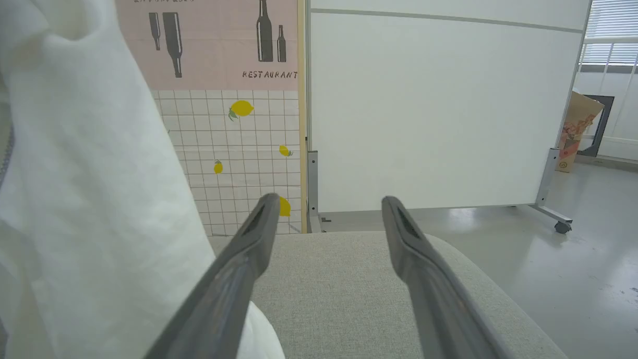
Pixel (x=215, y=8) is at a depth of 0.742 meters.
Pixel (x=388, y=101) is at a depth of 1.024 meters.
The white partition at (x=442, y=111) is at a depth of 1.051 meters.
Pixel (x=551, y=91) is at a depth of 1.051 meters.
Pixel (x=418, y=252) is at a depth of 0.078 meters.
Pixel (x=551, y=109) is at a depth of 1.076 meters.
